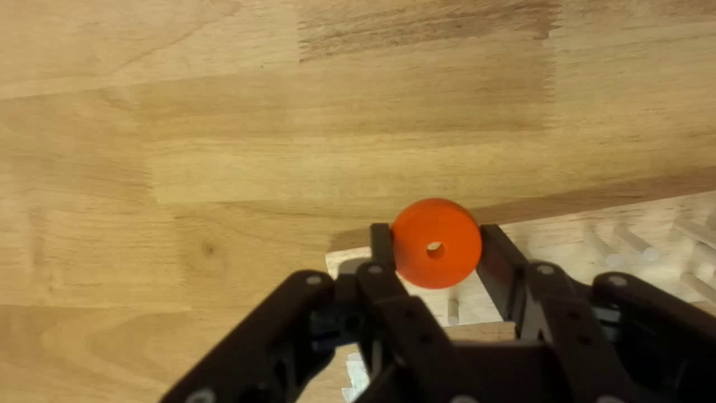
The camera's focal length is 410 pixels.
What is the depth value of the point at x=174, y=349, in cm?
Estimated at 29.8 cm.
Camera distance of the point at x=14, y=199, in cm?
30.3 cm from the camera.
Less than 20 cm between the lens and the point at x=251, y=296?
No
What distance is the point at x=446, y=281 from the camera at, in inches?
6.3 in or so.
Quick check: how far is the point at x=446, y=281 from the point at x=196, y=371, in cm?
Estimated: 10.2 cm.
